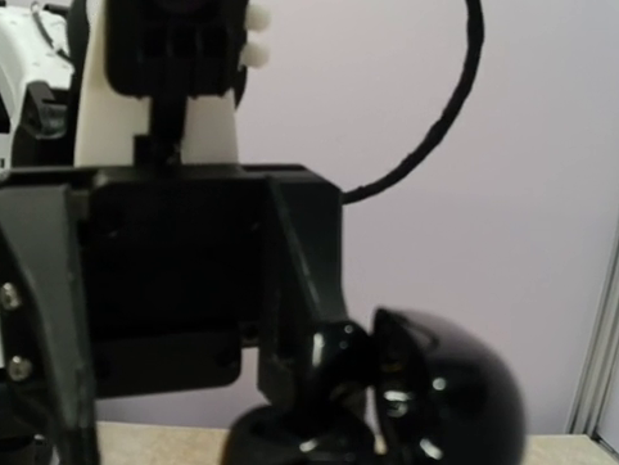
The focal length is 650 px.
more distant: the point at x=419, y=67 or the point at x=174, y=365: point at x=419, y=67
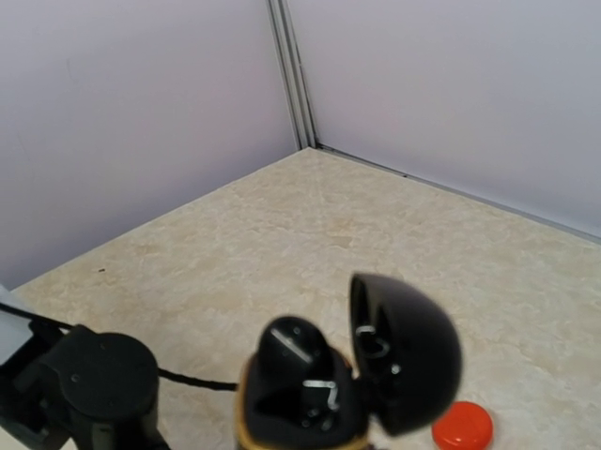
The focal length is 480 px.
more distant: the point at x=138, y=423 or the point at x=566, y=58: point at x=566, y=58
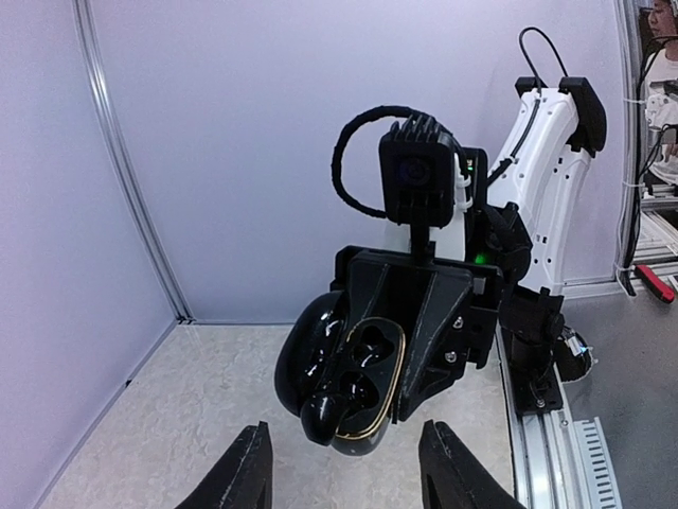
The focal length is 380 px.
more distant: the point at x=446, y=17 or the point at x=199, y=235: point at x=199, y=235
